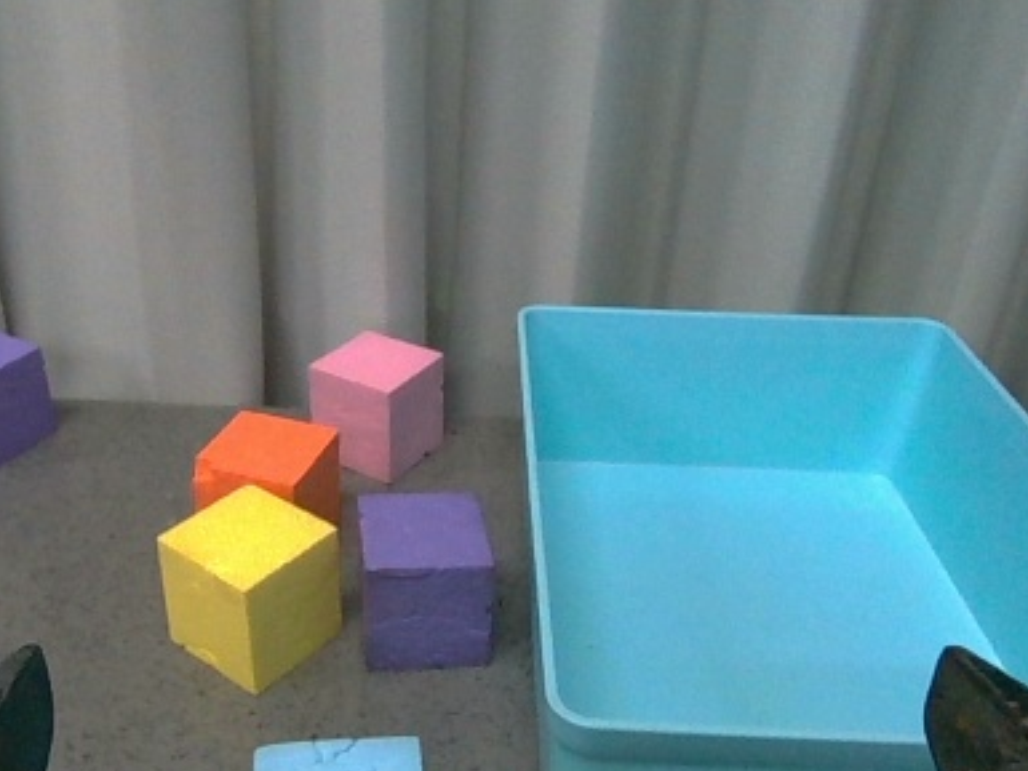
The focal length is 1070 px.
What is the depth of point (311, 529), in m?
0.492
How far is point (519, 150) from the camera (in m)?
0.664
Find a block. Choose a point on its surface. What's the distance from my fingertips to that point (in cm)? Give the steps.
Where the fingertips would meet: pixel (464, 676), depth ≈ 10.0 cm
Block: pixel (252, 564), depth ≈ 46.9 cm
Forward = object depth - fingertip depth = 46.9 - 10.0 = 36.9 cm
Right of the fingertips ≈ -6.4 cm
Down from the fingertips ≈ 3.3 cm
Straight-line distance = √(forward² + right² + down²) = √(36.9² + (-6.4)² + 3.3²) = 37.6 cm
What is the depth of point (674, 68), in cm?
65.1
